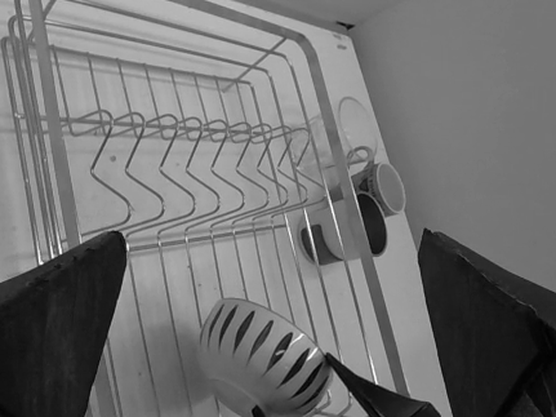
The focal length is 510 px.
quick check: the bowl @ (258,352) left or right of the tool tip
Left, that's it.
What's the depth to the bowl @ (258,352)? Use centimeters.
About 34 centimeters from the camera.
